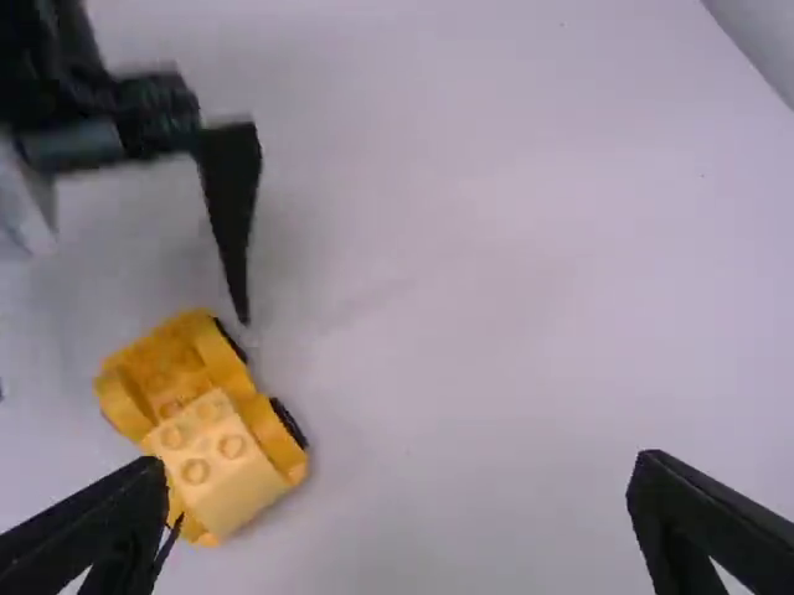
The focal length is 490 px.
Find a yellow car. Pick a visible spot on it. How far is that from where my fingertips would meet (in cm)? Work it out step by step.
Where the fingertips would meet: pixel (402, 481), depth ≈ 9.5 cm
Yellow car: pixel (178, 391), depth ≈ 21.1 cm
Forward = object depth - fingertip depth = 21.1 - 9.5 = 11.6 cm
Right of the fingertips ≈ -9.7 cm
Down from the fingertips ≈ 0.4 cm
Total distance = √(forward² + right² + down²) = √(11.6² + (-9.7)² + 0.4²) = 15.1 cm
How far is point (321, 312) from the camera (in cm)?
25.1
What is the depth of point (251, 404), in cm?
20.5
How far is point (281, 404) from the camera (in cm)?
22.6
